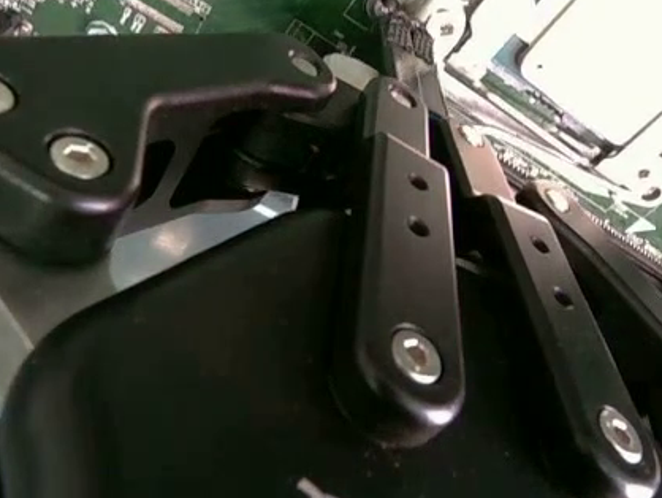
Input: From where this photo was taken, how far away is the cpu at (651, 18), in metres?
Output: 0.134 metres
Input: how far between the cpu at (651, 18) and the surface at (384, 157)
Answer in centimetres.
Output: 8.0 centimetres
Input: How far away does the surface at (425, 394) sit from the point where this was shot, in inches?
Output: 2.7 inches
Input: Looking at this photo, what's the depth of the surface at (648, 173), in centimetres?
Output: 16.6 centimetres
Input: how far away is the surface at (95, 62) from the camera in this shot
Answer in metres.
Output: 0.089 metres
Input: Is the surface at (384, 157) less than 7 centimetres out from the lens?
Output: No
